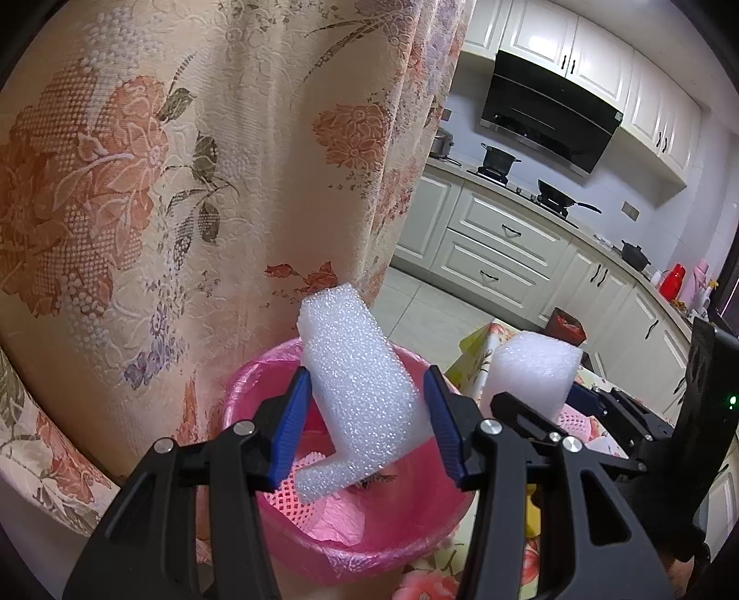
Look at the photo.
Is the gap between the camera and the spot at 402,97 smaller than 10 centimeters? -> nope
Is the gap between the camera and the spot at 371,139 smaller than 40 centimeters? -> yep
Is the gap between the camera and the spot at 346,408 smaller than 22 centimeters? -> yep
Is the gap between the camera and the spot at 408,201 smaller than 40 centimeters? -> nope
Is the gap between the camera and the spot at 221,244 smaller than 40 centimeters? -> yep
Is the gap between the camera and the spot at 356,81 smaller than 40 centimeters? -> yep
